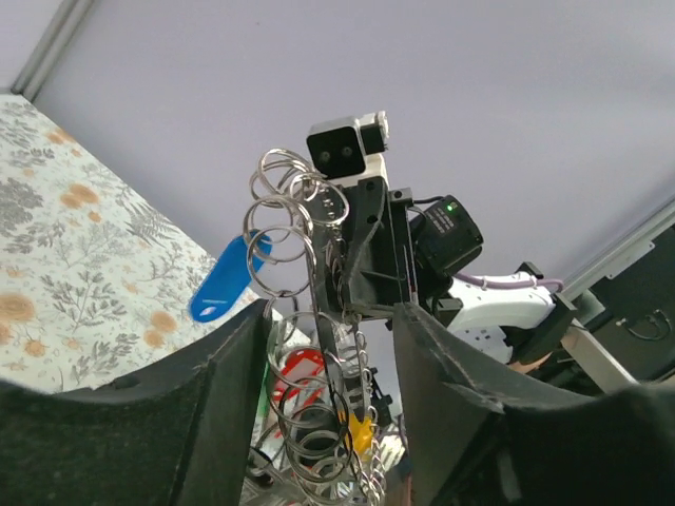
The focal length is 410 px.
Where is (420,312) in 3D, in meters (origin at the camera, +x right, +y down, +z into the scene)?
(0.025, 0.017, 0.129)

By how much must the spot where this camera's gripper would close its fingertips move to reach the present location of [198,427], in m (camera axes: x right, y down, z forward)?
(-0.021, 0.011, -0.079)

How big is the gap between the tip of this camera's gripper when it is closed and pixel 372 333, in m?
0.793

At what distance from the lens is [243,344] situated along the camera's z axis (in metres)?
0.104

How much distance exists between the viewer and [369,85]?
2.432 ft

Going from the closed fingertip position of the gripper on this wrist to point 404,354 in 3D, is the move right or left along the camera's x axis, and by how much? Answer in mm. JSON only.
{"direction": "right", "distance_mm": 23}

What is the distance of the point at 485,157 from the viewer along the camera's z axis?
0.769 m

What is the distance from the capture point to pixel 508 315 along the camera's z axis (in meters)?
0.510

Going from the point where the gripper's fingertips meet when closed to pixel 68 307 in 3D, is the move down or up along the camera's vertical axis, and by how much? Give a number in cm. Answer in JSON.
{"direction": "down", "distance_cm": 4.0}

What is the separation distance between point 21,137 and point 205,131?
290mm

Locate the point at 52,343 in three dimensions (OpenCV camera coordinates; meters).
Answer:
(-0.312, 0.092, 0.439)

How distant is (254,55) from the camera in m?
0.737

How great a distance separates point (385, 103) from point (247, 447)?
0.732 m

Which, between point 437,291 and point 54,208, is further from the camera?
point 54,208

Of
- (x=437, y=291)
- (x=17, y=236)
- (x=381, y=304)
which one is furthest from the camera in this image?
(x=17, y=236)

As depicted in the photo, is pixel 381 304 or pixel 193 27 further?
pixel 193 27

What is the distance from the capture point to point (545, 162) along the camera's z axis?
30.14 inches

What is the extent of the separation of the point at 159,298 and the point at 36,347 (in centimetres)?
19.9

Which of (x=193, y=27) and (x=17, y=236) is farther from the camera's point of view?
(x=193, y=27)

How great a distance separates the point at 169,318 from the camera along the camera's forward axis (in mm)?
597

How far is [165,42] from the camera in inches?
29.00

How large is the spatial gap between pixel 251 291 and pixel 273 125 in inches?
12.83

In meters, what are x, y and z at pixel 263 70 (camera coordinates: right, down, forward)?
(-0.140, -0.344, 0.744)

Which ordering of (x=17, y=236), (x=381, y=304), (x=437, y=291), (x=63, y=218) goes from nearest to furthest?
1. (x=381, y=304)
2. (x=437, y=291)
3. (x=17, y=236)
4. (x=63, y=218)

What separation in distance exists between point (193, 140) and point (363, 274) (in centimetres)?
66.7

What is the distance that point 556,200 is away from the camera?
2.586ft

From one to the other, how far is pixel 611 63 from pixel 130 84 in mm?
868
